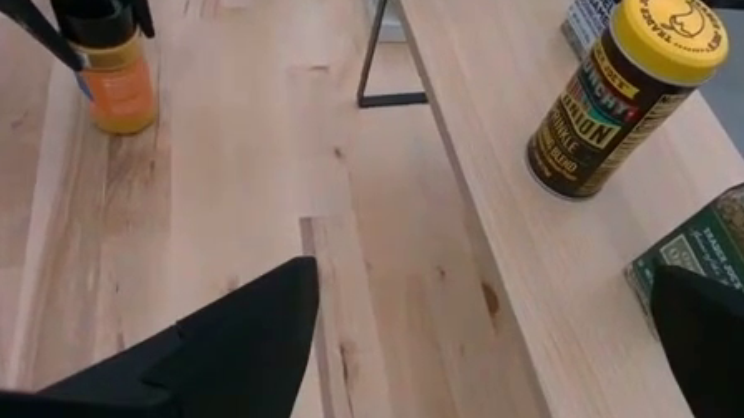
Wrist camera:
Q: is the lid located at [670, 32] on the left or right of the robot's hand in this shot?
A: right
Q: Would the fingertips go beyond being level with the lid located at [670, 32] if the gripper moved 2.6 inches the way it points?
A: no
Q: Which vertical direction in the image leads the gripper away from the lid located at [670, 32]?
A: down
